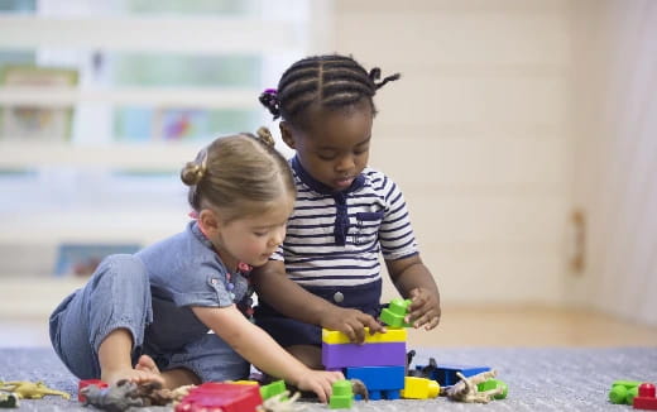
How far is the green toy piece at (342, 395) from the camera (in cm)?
305.4
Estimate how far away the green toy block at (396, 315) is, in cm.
317.9
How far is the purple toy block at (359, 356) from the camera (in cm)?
316.4
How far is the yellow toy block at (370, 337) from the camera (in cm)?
316.3
